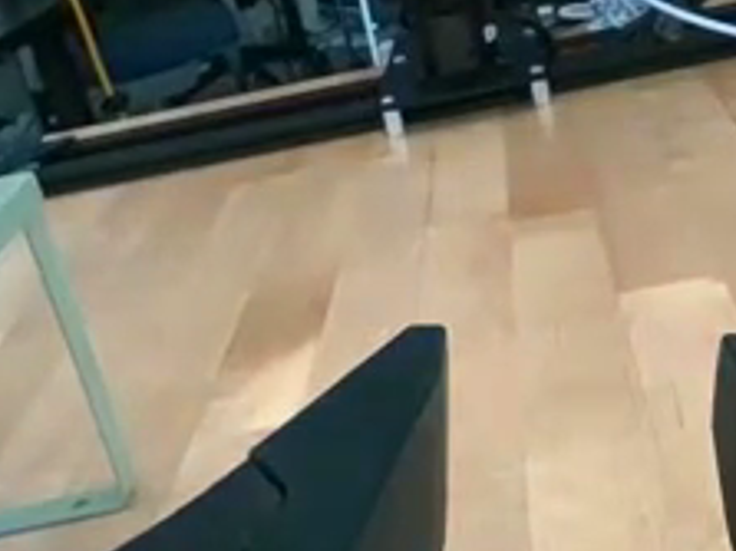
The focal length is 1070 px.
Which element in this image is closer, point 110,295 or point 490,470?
point 490,470

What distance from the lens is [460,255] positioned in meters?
0.516

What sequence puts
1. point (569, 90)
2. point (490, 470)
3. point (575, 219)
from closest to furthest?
point (490, 470) → point (575, 219) → point (569, 90)

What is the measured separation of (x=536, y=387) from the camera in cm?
40.2

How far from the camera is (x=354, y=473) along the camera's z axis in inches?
2.94

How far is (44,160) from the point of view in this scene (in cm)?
81.2

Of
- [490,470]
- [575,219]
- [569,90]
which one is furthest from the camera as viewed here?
[569,90]

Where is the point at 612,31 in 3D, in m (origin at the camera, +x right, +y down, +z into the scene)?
(0.172, -0.172, 0.730)

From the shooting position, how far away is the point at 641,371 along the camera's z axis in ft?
1.283

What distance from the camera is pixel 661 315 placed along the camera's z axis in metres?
0.421

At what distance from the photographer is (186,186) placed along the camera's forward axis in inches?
27.82

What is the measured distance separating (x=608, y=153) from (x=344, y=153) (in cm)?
17.9

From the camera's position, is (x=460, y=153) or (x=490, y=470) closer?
(x=490, y=470)

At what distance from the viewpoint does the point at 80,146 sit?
800mm

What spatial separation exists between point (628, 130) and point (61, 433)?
338 millimetres

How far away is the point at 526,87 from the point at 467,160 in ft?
0.379

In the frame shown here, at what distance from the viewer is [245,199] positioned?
65.4cm

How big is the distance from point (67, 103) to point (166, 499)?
0.608 m

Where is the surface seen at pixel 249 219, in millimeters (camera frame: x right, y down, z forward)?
(-67, -33, 625)

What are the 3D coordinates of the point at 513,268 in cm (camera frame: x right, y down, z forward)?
(6.7, -0.3, 48.8)

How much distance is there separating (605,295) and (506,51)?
318 mm

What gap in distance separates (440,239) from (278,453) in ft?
1.513
